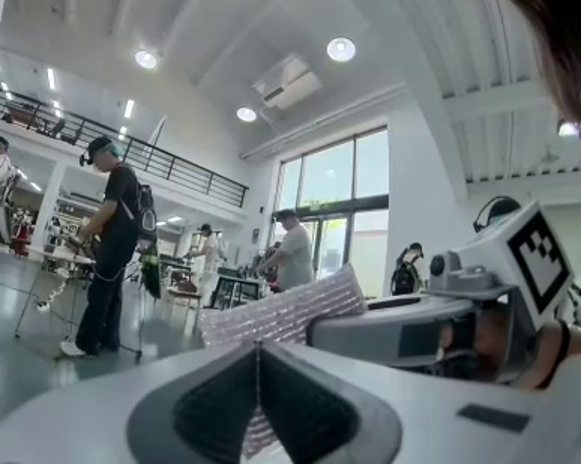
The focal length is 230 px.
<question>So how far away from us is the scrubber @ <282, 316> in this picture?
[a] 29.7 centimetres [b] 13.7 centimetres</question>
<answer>[b] 13.7 centimetres</answer>
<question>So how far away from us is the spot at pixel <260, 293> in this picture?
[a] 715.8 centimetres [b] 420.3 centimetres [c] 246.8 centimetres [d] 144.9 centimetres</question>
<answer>[c] 246.8 centimetres</answer>
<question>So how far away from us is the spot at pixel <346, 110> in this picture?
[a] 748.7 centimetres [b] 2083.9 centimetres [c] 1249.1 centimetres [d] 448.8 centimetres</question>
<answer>[d] 448.8 centimetres</answer>
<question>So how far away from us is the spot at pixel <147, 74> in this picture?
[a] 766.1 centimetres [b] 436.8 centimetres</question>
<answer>[b] 436.8 centimetres</answer>
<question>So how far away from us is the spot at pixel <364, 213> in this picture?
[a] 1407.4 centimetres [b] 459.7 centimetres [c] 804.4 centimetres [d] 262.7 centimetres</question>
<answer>[b] 459.7 centimetres</answer>
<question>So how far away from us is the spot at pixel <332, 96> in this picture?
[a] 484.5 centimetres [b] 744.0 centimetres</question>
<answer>[a] 484.5 centimetres</answer>
